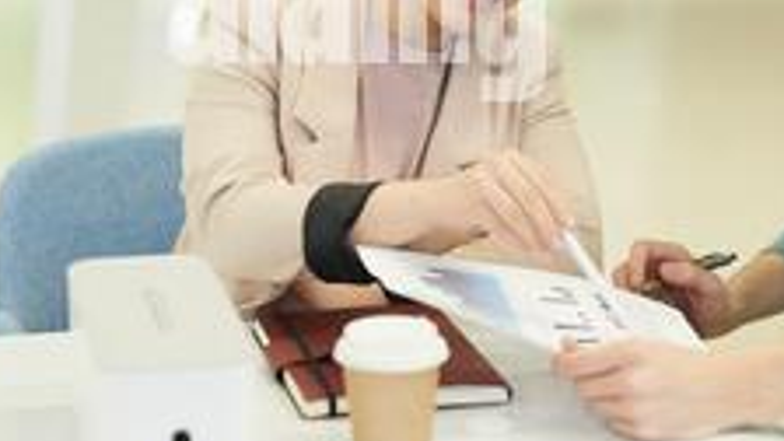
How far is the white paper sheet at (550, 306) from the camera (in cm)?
157.8
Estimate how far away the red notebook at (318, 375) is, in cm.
164.2
